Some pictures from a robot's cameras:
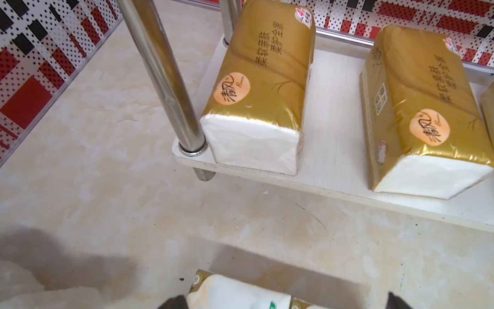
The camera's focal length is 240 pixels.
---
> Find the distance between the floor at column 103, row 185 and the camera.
324 millimetres
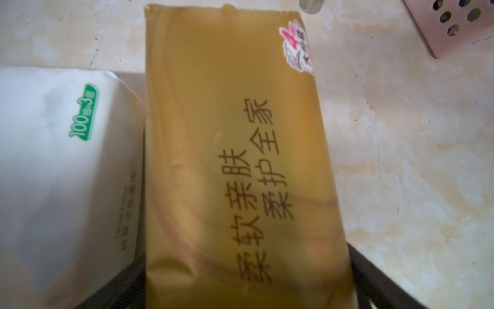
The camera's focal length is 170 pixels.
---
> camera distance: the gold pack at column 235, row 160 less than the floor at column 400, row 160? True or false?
True
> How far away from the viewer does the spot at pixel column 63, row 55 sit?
143 millimetres
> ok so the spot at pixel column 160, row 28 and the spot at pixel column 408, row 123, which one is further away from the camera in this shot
The spot at pixel column 408, row 123
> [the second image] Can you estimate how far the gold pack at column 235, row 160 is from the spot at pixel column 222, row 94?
24 millimetres
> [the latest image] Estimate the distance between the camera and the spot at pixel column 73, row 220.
73 millimetres
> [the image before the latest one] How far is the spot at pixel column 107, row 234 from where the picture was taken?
293 millimetres
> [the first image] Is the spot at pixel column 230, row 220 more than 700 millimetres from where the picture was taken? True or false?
False
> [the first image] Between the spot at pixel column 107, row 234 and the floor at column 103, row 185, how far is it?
60 millimetres
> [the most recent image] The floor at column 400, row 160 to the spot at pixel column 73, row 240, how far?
233 millimetres
